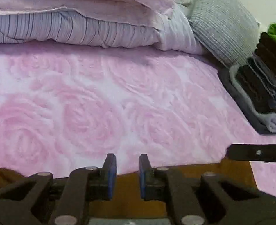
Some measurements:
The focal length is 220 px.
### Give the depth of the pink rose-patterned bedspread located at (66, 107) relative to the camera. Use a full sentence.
The pink rose-patterned bedspread located at (66, 107) appears at a camera distance of 0.296 meters.

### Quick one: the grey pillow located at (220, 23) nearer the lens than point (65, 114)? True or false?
false

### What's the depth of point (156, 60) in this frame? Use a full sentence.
Point (156, 60) is at a depth of 0.555 meters.

